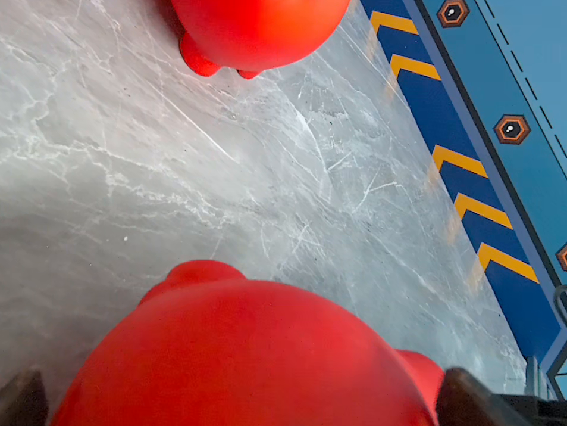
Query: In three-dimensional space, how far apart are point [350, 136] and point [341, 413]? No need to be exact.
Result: 0.30m
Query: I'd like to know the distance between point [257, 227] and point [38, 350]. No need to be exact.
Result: 0.12m
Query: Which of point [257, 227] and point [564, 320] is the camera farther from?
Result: point [564, 320]
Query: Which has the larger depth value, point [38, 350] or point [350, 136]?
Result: point [350, 136]
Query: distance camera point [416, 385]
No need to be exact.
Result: 0.10m
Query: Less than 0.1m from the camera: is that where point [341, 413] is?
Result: yes
